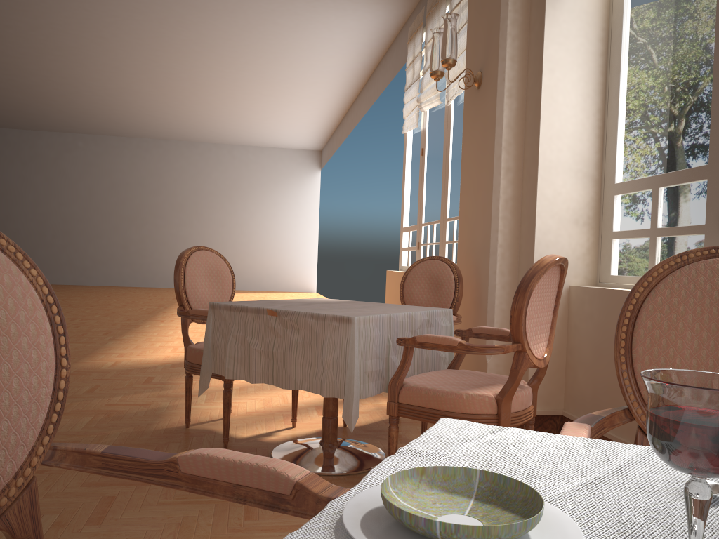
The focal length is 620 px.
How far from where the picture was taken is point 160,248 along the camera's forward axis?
16.8 meters

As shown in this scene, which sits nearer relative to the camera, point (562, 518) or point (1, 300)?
point (562, 518)

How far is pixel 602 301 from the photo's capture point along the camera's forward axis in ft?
9.46

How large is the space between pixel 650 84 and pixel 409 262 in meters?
4.32

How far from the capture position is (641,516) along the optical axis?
0.49 metres

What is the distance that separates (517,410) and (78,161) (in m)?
16.7

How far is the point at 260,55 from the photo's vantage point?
9532 mm

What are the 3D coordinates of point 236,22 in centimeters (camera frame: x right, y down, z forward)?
(-163, -338, 827)

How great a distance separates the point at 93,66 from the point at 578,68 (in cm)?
951

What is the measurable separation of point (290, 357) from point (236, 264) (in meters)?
15.1

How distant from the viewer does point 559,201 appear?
3.16 meters

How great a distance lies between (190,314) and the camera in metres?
2.98

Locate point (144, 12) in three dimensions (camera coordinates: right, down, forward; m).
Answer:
(-2.78, -3.42, 8.04)

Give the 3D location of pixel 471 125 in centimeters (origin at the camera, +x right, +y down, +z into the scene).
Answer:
(66, -90, 368)

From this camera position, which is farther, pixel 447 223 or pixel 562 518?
pixel 447 223

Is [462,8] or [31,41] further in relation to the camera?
[31,41]

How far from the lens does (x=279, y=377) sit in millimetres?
2443

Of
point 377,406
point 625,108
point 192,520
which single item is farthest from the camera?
point 377,406

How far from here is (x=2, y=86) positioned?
1198 centimetres

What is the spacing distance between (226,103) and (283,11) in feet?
16.6

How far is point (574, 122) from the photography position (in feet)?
10.4

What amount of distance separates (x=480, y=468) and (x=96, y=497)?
2.02 metres

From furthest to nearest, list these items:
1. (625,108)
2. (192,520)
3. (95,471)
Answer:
(625,108), (192,520), (95,471)
